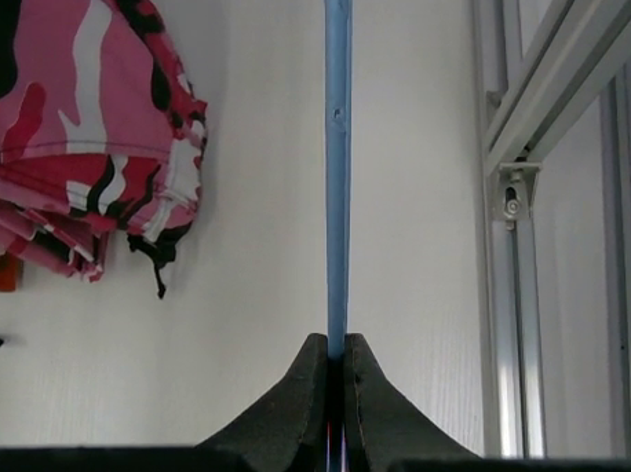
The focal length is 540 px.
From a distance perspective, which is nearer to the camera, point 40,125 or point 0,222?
point 40,125

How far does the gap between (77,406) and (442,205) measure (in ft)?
1.26

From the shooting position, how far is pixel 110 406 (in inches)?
19.44

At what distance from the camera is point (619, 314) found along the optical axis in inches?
18.66

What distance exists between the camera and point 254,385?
1.589 feet

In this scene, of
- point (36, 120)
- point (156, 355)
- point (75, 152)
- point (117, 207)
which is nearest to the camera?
point (36, 120)

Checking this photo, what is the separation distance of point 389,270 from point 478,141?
0.15 meters

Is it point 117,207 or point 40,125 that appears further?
point 117,207

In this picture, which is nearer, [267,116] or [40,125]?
[40,125]

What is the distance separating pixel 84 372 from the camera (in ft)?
1.65

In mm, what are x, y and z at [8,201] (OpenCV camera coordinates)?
(-202, -22, 369)

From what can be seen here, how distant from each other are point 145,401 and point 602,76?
44.2 cm

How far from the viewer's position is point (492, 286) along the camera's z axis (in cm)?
45.6

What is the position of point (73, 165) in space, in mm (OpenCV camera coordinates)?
(-156, -45, 362)

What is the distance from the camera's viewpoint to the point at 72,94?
361 millimetres

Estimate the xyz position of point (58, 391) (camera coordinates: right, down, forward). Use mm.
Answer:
(-236, 144, 502)

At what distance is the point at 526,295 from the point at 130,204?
1.074ft

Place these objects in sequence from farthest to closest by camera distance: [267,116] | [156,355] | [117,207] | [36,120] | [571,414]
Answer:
[267,116]
[156,355]
[571,414]
[117,207]
[36,120]

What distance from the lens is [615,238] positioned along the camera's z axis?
0.49 m

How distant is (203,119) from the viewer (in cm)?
53.2

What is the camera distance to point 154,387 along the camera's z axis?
0.49 metres

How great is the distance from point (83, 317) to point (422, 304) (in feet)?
1.04

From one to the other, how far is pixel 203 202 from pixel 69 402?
8.71 inches
